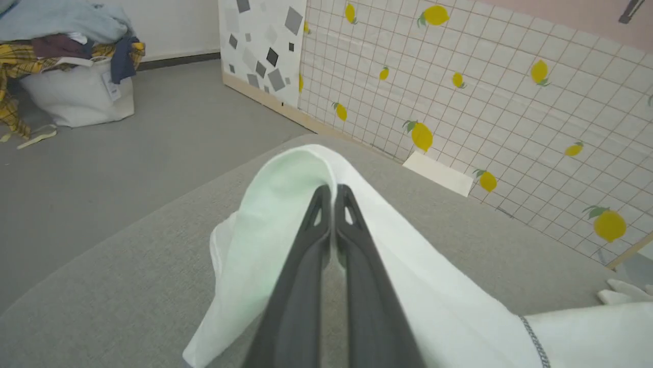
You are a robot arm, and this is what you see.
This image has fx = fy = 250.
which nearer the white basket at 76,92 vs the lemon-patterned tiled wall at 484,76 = the lemon-patterned tiled wall
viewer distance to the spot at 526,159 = 731 millimeters
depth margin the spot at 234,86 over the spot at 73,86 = 523 millimeters
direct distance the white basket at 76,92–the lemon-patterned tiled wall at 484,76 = 1370 millimeters
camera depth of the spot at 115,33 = 889 millimeters
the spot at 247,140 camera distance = 1073 millimeters
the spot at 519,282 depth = 271 millimeters
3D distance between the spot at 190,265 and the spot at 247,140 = 887 millimeters
